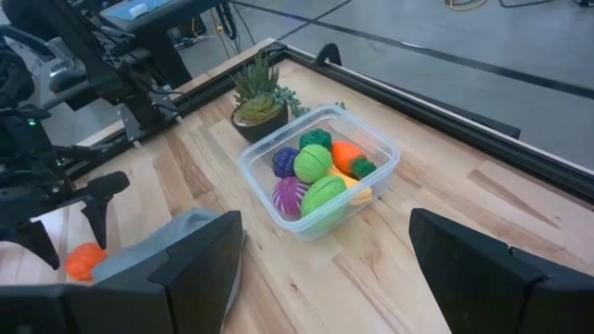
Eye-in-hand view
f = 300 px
Q1. In the direction the gripper is pointing, how far off is the spiky green potted plant seen at (x=261, y=115)? Answer in centimetres. Just the number.
A1. 39.3

Q2. Suppose you drive the end effector forward by 20 cm. Would you still come up short of the round green toy vegetable seen at (x=318, y=137)? Yes or no?
A2. Yes.

Q3. Operator question: is the spiky green potted plant seen at (x=261, y=115) to the gripper's left in this view? Yes or no?
A3. Yes.

